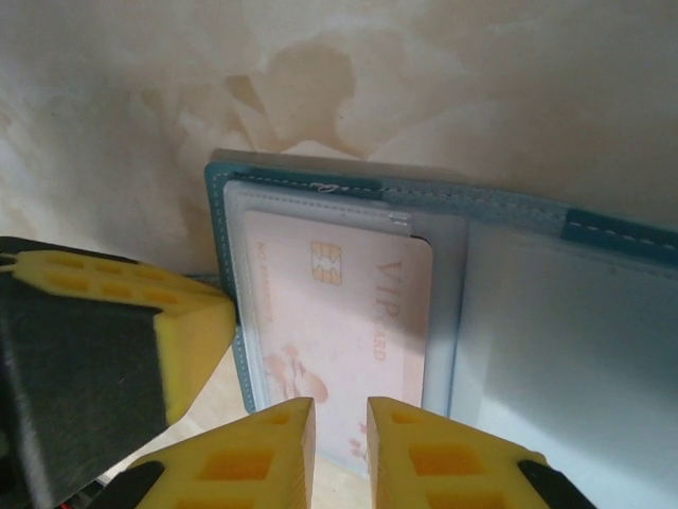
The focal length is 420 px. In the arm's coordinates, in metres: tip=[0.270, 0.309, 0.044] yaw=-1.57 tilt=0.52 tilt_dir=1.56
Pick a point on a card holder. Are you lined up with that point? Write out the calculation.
Card holder: at (552, 341)
Going straight down, the gripper lands at: (385, 357)
Offset right in the picture ≈ 0.037 m
Offset up in the picture ≈ 0.014 m
Picture right, in the arm's axes = (cos(yaw), sin(yaw)) = (cos(-1.57), sin(-1.57)) = (0.001, -1.000)
Picture up, in the arm's axes = (-sin(yaw), cos(yaw)) = (1.000, 0.001)
Move = offset right × picture right + offset up × picture up = 0.037 × (0.001, -1.000) + 0.014 × (1.000, 0.001) = (0.014, -0.037) m
Goal = tip + move = (0.270, 0.309) + (0.014, -0.037) = (0.284, 0.272) m
Length of the move = √(0.014² + (-0.037)²) = 0.040 m
Lined up (within 0.02 m)? 0.040 ≥ 0.02, so no
